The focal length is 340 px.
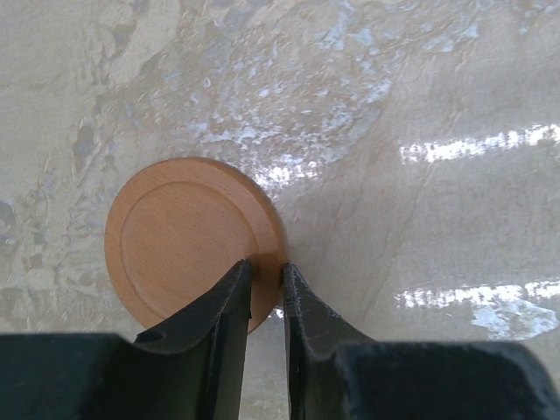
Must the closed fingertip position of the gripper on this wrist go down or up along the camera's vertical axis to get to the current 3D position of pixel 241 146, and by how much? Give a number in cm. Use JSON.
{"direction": "up", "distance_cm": 5.3}

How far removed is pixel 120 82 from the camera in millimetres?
158

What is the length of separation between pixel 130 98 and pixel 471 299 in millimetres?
174

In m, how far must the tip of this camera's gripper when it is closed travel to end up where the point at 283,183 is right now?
0.04

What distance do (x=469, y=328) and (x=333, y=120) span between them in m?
0.10

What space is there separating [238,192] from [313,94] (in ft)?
0.17

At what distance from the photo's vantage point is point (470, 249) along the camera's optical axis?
136 millimetres

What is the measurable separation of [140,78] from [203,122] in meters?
0.04

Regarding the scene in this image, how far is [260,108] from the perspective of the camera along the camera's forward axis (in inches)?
5.73

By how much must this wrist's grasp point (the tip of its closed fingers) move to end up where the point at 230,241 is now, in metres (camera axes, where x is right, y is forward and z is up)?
(-0.016, 0.002, 0.012)

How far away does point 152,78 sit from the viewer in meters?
0.15

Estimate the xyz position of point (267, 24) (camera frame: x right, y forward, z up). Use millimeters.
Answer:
(-8, 140, 78)

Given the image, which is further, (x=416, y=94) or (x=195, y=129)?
(x=195, y=129)

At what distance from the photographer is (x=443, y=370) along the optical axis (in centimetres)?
3.1

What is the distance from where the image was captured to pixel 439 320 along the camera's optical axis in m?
0.14

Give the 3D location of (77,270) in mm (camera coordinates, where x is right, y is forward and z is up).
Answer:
(-111, 180, -31)

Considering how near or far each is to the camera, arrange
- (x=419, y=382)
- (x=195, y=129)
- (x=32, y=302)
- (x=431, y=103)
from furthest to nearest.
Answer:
(x=32, y=302), (x=195, y=129), (x=431, y=103), (x=419, y=382)

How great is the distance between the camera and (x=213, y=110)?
0.15 metres

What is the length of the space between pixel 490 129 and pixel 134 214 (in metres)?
0.15

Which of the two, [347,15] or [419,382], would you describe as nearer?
[419,382]

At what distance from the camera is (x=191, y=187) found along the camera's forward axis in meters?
0.15

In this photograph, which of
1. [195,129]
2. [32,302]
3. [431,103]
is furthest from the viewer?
[32,302]

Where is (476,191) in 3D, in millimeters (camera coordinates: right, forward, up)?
(74, 132, 8)

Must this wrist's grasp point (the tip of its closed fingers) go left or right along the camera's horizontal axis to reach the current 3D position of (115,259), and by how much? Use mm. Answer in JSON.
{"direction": "left", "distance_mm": 74}

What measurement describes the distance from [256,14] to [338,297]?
4.93 inches

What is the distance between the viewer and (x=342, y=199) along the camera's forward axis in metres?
0.14
